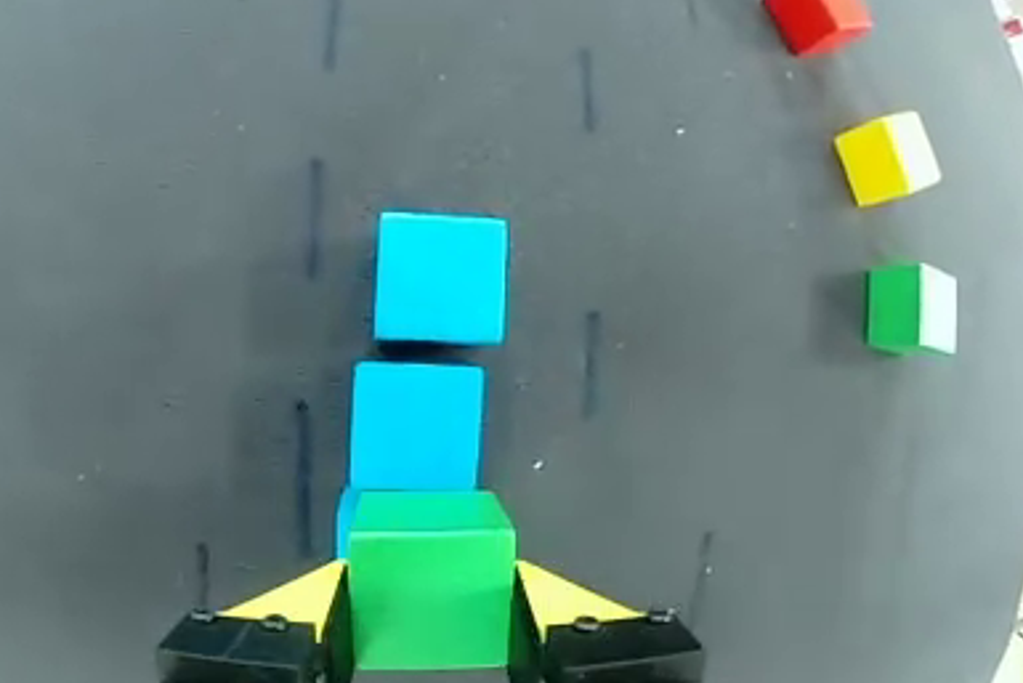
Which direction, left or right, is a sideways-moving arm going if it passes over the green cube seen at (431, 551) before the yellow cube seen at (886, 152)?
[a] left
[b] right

b

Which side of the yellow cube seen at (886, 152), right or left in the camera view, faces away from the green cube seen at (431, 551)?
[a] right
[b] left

a

